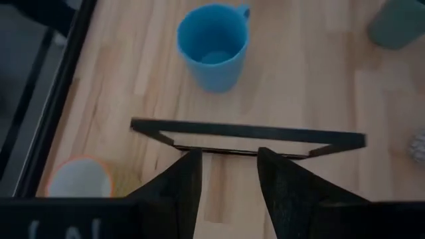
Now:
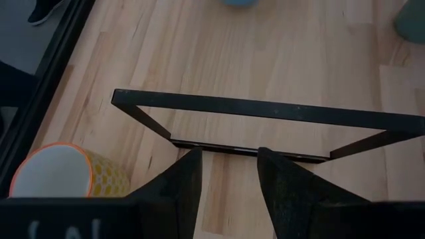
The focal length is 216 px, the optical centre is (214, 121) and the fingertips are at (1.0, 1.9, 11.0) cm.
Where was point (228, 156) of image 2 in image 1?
[225, 156]
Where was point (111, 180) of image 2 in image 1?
[126, 183]
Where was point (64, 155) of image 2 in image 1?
[85, 166]
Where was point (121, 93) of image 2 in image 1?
[138, 121]
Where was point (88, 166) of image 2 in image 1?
[108, 175]
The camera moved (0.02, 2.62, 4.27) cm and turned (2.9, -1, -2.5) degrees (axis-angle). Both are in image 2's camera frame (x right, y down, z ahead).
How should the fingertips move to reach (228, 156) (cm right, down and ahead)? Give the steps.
In image 1: (225, 156)
Lens distortion: small
Corrected for the turn = (225, 156) rotated by (-2.9, 1, 2.5) degrees = (227, 168)
Shift in y = 168 - 156 = 12 px
Pixels from centre = 168 - 121 = 47 px
Depth = (focal length × move down - pixels from centre × move ahead) / shift = (216 × 2.62 - 47 × 4.27) / 12 = (565.92 - 200.69) / 12 = 365.23 / 12 = 30.4 cm
Right of the camera = (x - centre x) × depth / focal length = (228 - 214) × 30.4 / 216 = 2.0 cm
Down from the camera = (y - centre y) × depth / focal length = (156 - 121) × 30.4 / 216 = 4.9 cm
From the fingertips = (right, down, depth) - fingertips = (2.0, 4.9, 30.4) - (1.0, 1.9, 11.0) = (1.0, 3.0, 19.4) cm
Between the fingers? no
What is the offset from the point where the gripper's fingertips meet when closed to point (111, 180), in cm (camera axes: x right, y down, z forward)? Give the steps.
In image 1: (126, 183)
Lens distortion: small
Corrected for the turn = (126, 183) rotated by (-2.9, 1, 2.5) degrees = (126, 191)
Shift in x = 126 - 111 = 15 px
Pixels from centre = 126 - 214 = -88 px
Depth = (focal length × move right - pixels from centre × move ahead) / shift = (216 × 0.02 - (-88) × 4.27) / 15 = (4.32 - (-375.76)) / 15 = 380.08 / 15 = 25.3 cm
Right of the camera ≈ -12.2 cm
Down from the camera ≈ 7.0 cm
From the fingertips = (right, down, depth) - fingertips = (-12.2, 7.0, 25.3) - (1.0, 1.9, 11.0) = (-13.2, 5.1, 14.3) cm
Between the fingers? no
